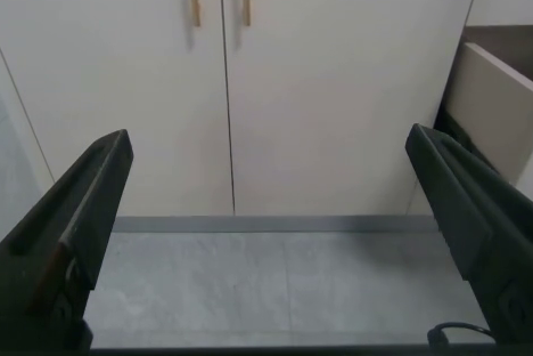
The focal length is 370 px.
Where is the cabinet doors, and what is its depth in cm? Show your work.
Pixel: (336, 72)
Endpoints: (228, 81), (445, 81)
Size in pixels = 445 − 228 = 217 px
Real size ≈ 40.4 cm
Distance from the camera = focal length × real size ÷ size in pixels = 370 × 40.4 ÷ 217 = 68.9 cm
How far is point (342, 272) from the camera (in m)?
0.90
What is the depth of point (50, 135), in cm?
74.5
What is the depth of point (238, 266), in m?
0.91
